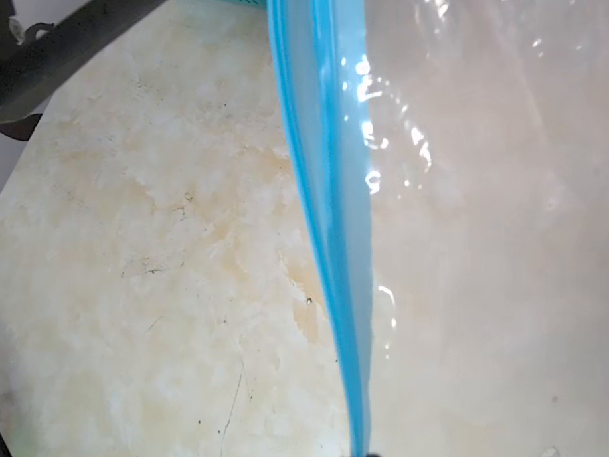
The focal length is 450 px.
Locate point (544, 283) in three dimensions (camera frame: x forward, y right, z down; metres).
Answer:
(0.198, 0.113, 0.024)

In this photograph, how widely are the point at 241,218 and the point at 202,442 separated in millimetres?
137

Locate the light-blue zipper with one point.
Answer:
(324, 124)

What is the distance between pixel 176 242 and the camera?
35.1 centimetres

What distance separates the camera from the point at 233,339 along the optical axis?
0.968ft

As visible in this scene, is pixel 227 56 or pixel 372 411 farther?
pixel 227 56

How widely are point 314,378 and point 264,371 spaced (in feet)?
0.117

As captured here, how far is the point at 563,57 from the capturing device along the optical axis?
22.0 cm

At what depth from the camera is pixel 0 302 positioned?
470 millimetres

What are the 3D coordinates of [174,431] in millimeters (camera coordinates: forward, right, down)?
(302, -82, 123)

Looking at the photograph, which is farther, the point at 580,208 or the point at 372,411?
the point at 372,411

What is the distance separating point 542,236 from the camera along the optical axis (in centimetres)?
20.4

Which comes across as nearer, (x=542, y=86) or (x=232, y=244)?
(x=542, y=86)

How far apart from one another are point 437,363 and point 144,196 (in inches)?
10.87

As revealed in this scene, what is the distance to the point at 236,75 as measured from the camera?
0.367 meters

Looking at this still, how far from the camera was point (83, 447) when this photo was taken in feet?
1.136

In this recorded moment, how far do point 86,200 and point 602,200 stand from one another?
0.416m

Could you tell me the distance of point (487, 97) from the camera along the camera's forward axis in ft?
0.784
